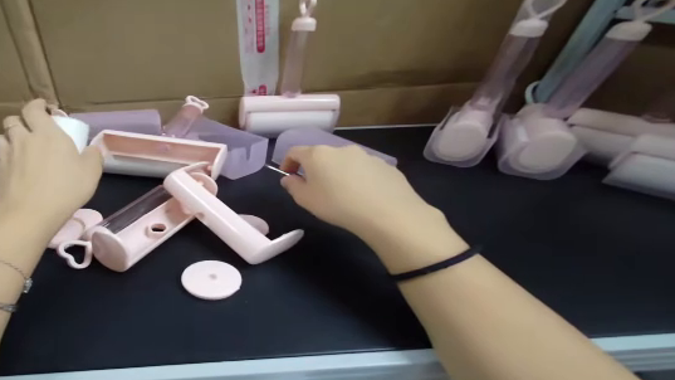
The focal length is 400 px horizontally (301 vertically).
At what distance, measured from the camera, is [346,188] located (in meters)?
0.266

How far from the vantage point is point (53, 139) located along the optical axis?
0.225m

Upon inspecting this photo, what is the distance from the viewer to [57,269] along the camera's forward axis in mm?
229

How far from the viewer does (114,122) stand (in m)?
0.414

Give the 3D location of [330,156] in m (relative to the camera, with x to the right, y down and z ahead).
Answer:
(-0.007, -0.030, 0.288)

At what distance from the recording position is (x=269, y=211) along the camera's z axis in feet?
1.217

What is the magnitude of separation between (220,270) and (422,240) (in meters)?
0.123

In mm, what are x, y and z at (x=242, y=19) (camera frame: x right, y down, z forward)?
(-101, -242, 432)

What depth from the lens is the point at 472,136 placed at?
0.466 m

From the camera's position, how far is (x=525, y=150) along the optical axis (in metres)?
0.473

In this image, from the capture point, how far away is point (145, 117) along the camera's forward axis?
43.3 cm

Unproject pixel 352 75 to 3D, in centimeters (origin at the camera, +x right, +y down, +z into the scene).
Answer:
(1.1, -17.7, 51.9)

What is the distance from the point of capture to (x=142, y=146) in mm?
334
